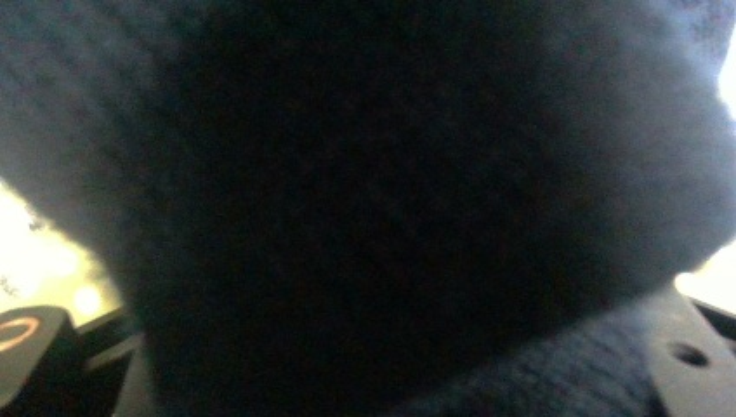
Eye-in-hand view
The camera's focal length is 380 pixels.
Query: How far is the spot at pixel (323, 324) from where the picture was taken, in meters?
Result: 0.051
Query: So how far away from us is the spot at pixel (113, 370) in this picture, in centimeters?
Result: 6.0
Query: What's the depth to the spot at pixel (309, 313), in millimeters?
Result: 51
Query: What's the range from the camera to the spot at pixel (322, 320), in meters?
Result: 0.051
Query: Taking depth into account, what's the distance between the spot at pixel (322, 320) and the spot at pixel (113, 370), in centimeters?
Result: 3.7
